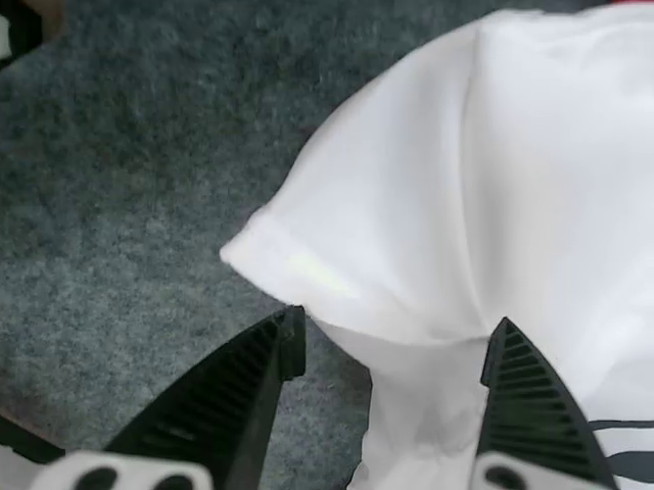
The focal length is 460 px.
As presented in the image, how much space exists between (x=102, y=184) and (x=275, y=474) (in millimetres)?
141

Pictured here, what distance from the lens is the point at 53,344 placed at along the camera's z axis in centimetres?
17.2

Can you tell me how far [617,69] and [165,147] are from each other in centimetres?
12.2

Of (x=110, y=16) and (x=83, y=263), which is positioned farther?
(x=83, y=263)

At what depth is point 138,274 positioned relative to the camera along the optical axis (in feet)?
0.517

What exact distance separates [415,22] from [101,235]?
11.6 centimetres

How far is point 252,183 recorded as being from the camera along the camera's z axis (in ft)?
0.468

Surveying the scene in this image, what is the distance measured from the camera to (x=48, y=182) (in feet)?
0.465

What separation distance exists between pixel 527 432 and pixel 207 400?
61 millimetres

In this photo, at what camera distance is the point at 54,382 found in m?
0.180

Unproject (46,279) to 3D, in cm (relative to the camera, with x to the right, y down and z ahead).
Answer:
(-9.9, 1.2, 15.8)

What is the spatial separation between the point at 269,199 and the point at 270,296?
0.119 ft

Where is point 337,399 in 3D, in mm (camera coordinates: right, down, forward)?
(0, 61, 183)

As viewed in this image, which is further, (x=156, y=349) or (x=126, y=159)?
(x=156, y=349)

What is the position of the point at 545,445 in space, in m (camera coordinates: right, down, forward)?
(0.036, 0.034, 0.080)

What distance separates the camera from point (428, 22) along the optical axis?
123mm

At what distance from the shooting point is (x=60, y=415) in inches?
7.39

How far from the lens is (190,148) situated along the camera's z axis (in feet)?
0.452

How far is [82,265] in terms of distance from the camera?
156 millimetres

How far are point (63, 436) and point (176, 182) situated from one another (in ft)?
0.423

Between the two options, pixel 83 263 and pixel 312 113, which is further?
pixel 83 263

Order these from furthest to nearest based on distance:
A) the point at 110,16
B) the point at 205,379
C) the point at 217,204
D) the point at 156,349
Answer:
1. the point at 156,349
2. the point at 217,204
3. the point at 110,16
4. the point at 205,379

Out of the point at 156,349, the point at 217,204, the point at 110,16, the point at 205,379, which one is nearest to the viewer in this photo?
the point at 205,379
